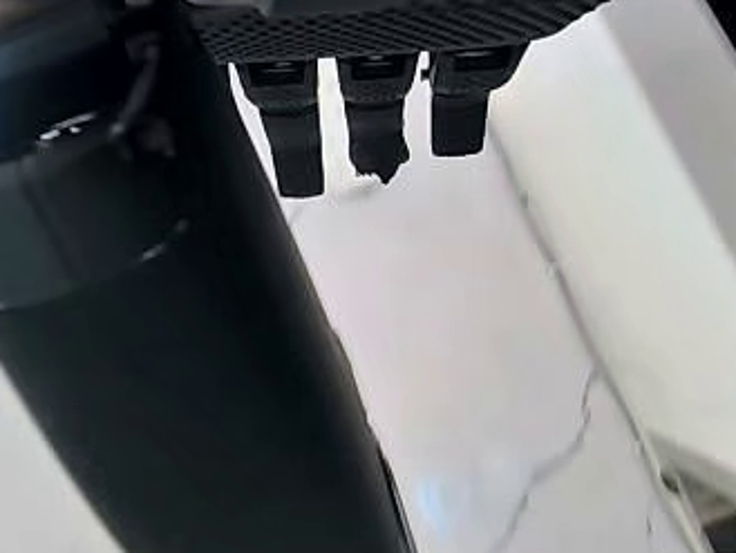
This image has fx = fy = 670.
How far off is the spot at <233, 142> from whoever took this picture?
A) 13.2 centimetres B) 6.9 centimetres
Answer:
B) 6.9 centimetres
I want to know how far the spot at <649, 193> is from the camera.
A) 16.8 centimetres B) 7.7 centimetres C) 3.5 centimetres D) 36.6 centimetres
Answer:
D) 36.6 centimetres
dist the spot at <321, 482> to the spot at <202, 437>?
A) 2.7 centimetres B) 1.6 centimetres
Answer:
B) 1.6 centimetres
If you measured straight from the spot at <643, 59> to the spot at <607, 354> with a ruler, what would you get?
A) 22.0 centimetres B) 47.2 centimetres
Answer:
B) 47.2 centimetres
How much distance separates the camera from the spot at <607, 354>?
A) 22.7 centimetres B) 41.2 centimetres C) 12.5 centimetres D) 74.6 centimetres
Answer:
D) 74.6 centimetres
